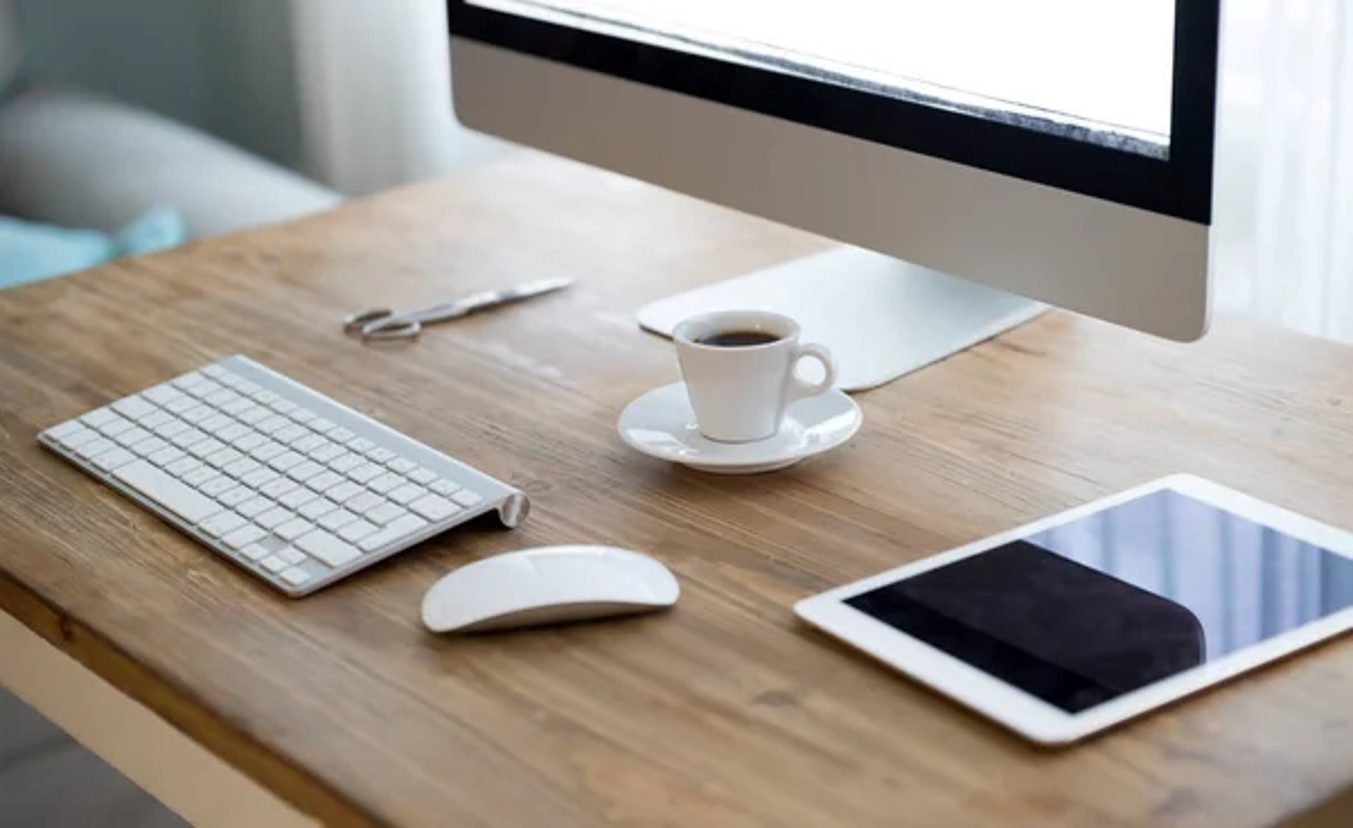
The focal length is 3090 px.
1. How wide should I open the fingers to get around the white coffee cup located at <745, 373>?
0.06 m
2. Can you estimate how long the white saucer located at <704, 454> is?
0.12 m
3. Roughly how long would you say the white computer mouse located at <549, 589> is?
0.11 m
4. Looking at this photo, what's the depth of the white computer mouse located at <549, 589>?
1.39 m
